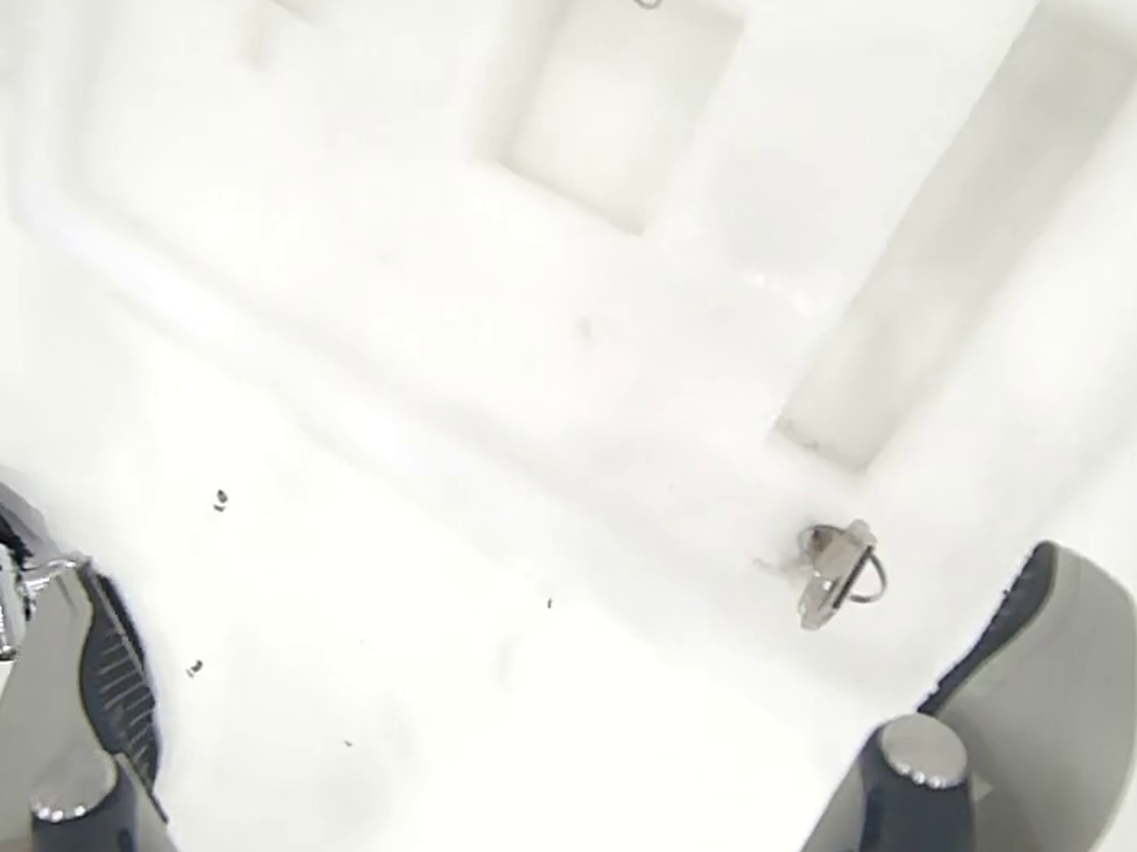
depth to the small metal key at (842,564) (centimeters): 17.3
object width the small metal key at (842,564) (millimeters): 17
